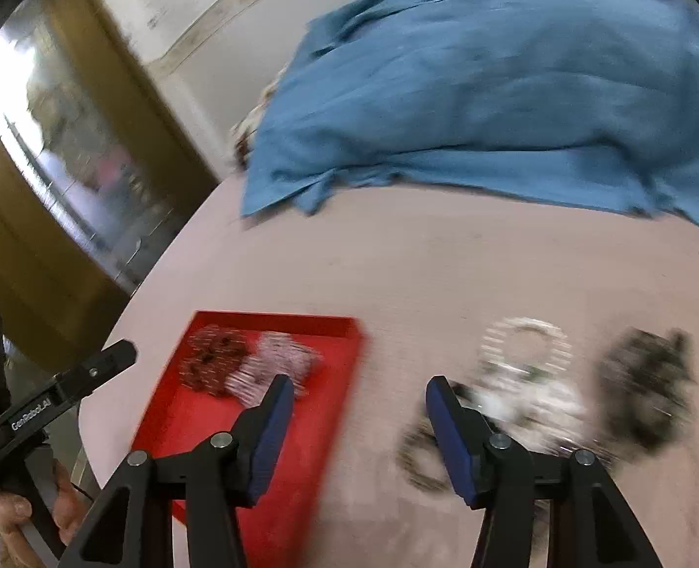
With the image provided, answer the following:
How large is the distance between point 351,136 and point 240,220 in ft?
0.927

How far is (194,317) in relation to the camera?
0.359 m

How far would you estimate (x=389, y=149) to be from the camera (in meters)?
0.448

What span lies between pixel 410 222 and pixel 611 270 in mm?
257

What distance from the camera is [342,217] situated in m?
0.446

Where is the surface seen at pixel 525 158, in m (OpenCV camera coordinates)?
(0.242, -0.178, 0.339)

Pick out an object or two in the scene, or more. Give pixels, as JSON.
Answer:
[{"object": "white beaded ring", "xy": [526, 347]}]

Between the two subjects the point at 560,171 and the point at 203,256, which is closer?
the point at 560,171

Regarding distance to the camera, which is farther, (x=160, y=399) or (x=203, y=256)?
(x=203, y=256)

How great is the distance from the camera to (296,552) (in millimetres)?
163

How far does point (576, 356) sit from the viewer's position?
0.639 feet

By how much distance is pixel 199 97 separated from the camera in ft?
2.988

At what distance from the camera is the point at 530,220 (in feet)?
1.008

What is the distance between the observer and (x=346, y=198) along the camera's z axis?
18.85 inches

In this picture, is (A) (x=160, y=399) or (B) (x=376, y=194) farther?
(B) (x=376, y=194)

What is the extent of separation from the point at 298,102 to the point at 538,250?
1.706ft

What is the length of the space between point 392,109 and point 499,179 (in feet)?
0.610

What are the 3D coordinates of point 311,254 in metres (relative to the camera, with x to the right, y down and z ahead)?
(-0.053, -0.041, 0.412)
